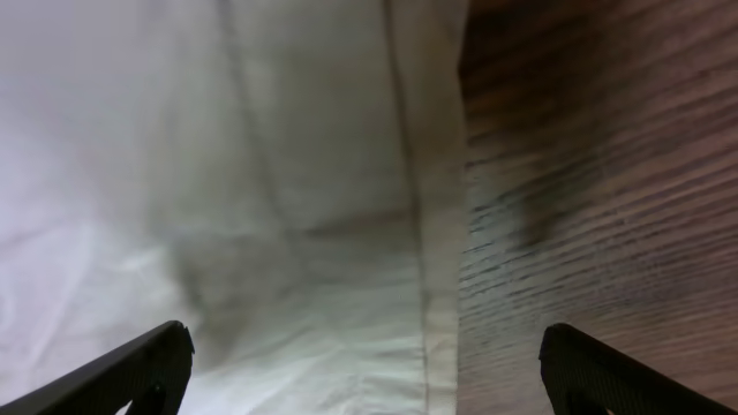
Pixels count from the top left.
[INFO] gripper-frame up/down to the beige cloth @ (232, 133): 4.5 cm up
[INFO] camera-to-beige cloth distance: 11.0 cm
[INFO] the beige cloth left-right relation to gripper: left
